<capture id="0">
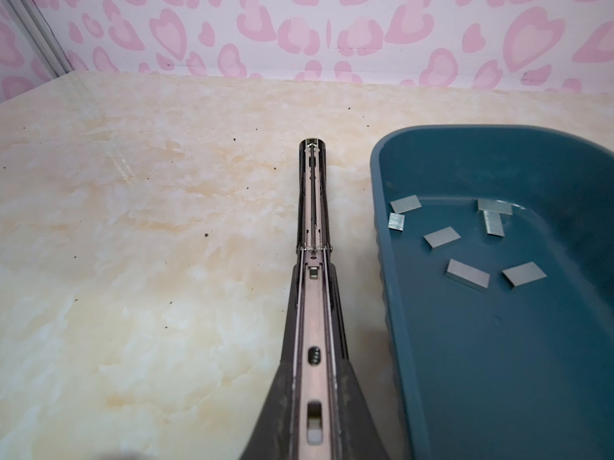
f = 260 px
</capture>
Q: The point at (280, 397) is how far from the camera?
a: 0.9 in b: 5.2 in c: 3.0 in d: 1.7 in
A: c
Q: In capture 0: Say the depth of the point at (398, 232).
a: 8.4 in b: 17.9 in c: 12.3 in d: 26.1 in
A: a
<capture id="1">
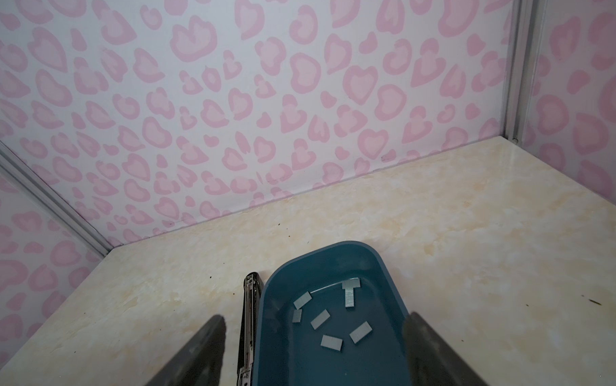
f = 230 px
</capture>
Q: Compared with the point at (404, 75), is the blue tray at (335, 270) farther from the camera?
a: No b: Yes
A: a
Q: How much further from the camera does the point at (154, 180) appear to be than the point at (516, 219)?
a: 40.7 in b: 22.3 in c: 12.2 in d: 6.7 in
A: c
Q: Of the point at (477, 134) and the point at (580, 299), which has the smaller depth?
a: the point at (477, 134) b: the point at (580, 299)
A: b
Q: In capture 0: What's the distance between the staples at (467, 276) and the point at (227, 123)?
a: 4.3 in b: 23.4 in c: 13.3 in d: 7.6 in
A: c
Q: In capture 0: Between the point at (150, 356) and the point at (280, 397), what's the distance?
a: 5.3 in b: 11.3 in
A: a
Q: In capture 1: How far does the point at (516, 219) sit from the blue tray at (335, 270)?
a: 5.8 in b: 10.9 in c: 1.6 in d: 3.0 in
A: b
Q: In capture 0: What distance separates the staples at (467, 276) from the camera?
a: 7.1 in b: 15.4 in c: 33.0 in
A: a
